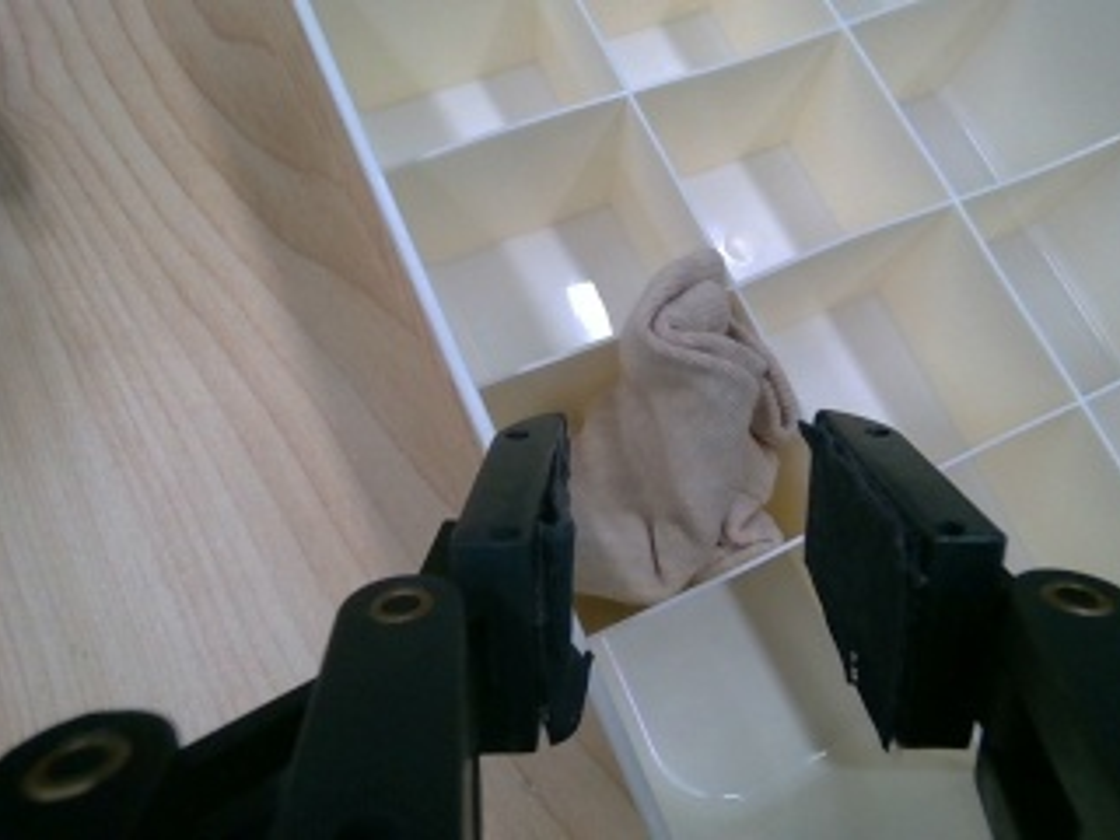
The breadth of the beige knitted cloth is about 4.4 cm.
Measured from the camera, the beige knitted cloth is 15.5 cm away.
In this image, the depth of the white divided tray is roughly 21.5 cm.
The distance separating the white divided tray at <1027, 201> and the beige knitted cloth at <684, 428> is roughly 13.5 cm.
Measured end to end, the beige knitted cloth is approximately 7.5 cm.
